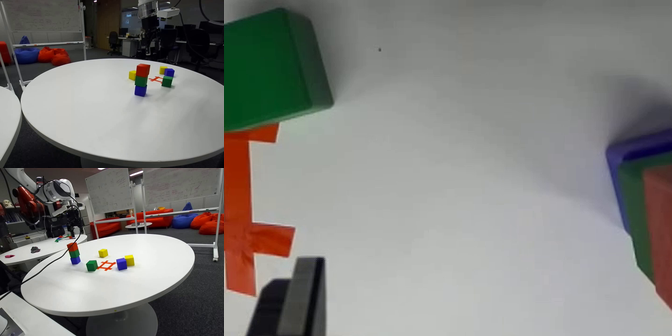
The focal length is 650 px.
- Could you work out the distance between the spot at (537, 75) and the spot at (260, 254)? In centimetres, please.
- Approx. 18.5 centimetres.
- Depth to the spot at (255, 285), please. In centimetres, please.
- Approx. 37.0 centimetres.
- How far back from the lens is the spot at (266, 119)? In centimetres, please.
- Approx. 30.8 centimetres.
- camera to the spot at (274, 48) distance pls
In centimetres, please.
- Approx. 30.4 centimetres.
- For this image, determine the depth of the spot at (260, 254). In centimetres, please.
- Approx. 36.8 centimetres.
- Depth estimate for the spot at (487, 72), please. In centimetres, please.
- Approx. 35.1 centimetres.
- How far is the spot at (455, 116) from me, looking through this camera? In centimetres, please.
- Approx. 35.4 centimetres.
